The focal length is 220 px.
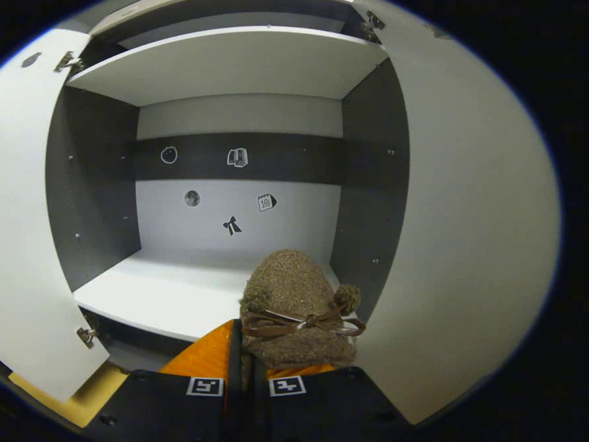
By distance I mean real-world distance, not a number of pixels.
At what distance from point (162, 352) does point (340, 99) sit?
2.518 feet

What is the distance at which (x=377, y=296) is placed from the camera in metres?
0.24

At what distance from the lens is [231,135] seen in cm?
41.0

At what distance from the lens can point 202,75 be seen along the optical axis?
0.905ft

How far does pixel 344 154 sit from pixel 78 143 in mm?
526

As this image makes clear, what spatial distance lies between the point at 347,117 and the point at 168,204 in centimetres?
46.4

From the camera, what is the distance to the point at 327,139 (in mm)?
434

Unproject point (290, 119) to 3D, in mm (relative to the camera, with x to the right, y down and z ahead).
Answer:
(4, -251, 415)

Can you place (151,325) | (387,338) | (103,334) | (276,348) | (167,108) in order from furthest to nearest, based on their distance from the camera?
(167,108) → (103,334) → (151,325) → (387,338) → (276,348)

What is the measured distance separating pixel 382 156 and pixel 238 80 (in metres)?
0.31

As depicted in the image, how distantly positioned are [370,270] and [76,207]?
49.8 cm

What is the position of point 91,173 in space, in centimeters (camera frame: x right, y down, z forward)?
(-36.7, -11.0, 24.2)

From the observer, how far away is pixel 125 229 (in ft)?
1.22

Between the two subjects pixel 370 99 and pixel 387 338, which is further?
pixel 370 99

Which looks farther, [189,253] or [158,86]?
[189,253]

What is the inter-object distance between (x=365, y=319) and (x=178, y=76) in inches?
21.63

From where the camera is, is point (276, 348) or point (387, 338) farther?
point (387, 338)

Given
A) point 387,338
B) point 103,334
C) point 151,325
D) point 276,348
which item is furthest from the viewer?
point 103,334

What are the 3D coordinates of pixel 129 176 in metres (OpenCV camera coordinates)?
(-0.382, -0.129, 0.372)

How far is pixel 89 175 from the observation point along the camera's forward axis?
0.24m

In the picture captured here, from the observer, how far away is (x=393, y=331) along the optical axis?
175 mm

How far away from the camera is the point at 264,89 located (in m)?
0.38

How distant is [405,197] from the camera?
0.21 m
